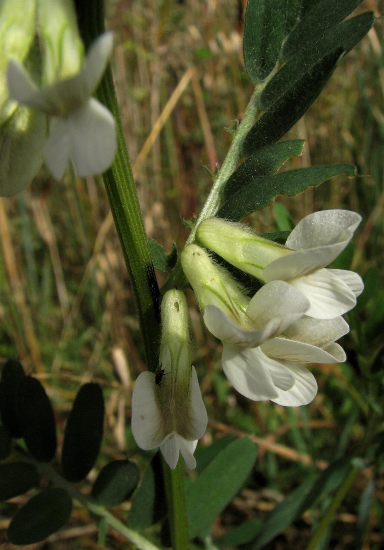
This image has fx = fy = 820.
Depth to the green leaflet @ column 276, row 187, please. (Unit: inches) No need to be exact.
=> 4 in.
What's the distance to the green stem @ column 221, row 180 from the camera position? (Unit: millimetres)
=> 117 mm.
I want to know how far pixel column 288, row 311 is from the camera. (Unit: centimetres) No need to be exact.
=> 10 cm.
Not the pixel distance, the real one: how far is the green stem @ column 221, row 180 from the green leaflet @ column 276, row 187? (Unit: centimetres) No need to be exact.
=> 1 cm.
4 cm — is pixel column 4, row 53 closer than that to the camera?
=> Nope.
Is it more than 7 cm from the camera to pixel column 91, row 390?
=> Yep.
